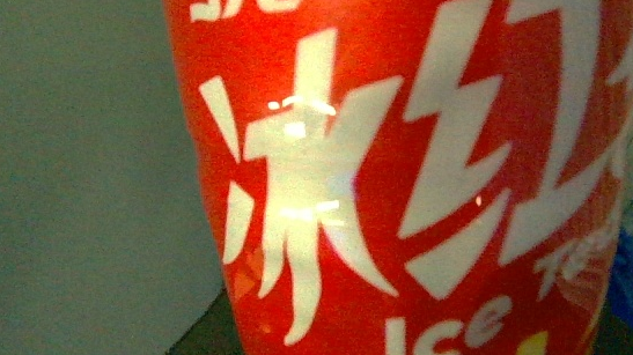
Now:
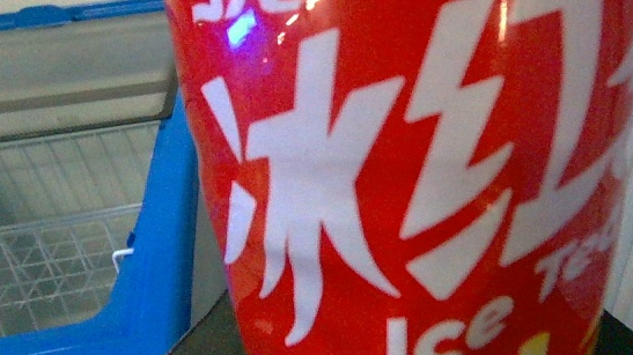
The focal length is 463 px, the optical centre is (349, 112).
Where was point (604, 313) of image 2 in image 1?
on the gripper
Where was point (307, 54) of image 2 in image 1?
moved
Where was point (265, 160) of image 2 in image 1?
moved
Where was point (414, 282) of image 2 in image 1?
moved
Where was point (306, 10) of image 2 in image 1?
moved
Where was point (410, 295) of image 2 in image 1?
moved
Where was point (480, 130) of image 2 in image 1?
moved
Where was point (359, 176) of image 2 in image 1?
moved
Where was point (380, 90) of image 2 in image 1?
moved
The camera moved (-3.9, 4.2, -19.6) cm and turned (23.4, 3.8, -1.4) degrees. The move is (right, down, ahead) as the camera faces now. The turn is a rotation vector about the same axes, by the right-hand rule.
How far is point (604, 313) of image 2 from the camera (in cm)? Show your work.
In image 1: it moves with the camera, so can't triangulate
Depth by eye ≈ 6.8 cm
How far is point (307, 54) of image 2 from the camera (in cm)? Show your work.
In image 1: it moved, so can't triangulate
Depth by eye ≈ 5.4 cm
